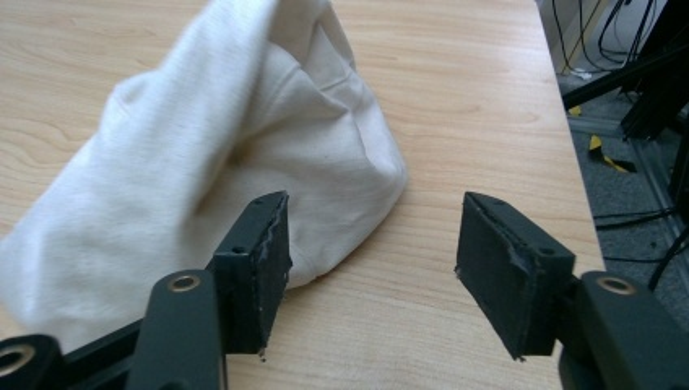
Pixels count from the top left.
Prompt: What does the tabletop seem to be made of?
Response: It seems to be made of light wood or a wood-effect laminate.

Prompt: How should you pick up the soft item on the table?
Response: Pinch a raised fold gently

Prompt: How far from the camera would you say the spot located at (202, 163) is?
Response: Looks like 13.8 centimetres.

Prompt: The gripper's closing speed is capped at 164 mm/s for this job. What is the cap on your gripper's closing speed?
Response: 164 mm/s

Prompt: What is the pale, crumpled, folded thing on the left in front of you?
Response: It is a piece of cloth, possibly a garment.

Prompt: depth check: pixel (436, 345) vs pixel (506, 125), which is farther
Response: That would be pixel (506, 125).

